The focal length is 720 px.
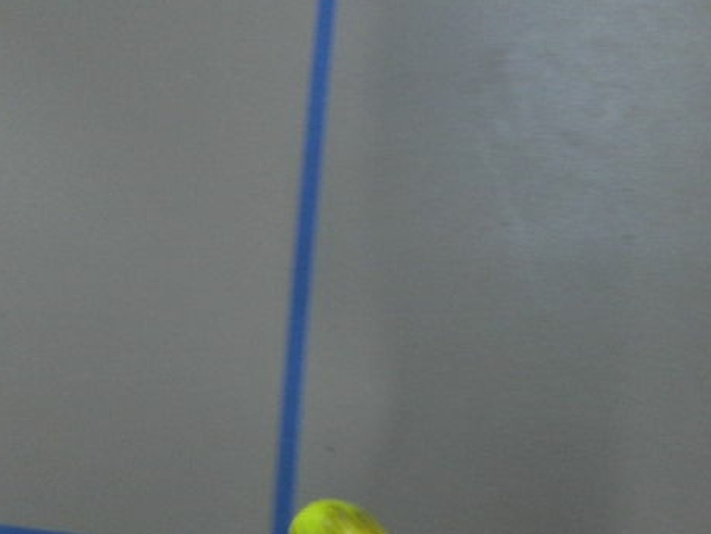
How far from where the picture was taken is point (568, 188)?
34.3 cm

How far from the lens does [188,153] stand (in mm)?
392

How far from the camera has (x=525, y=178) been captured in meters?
0.349

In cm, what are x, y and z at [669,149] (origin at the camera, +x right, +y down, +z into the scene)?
(14.8, -5.6, 33.7)

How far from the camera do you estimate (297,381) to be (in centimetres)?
35.0

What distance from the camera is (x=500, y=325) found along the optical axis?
1.099ft

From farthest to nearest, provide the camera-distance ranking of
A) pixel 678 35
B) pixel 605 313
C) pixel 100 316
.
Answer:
pixel 100 316 > pixel 678 35 > pixel 605 313

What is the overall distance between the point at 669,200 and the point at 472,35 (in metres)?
0.129

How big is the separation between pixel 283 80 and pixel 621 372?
22.7cm

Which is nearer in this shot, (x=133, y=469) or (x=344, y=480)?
(x=344, y=480)

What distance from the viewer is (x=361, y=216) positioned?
0.362 m

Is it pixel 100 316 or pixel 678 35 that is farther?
pixel 100 316

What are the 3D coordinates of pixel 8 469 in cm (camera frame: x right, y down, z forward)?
(-17.8, 10.4, 37.2)

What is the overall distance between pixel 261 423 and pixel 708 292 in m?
0.217

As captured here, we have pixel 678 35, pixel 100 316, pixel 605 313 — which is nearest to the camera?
pixel 605 313

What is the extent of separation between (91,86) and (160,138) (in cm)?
5.5

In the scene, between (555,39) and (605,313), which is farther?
(555,39)

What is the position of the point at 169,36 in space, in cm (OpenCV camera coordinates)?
(-10.3, -12.8, 41.2)

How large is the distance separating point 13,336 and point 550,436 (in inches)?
11.09

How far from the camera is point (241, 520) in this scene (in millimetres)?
340

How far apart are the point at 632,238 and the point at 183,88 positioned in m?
0.247

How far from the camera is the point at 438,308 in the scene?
34.3 centimetres

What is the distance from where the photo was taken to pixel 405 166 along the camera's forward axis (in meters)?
0.364
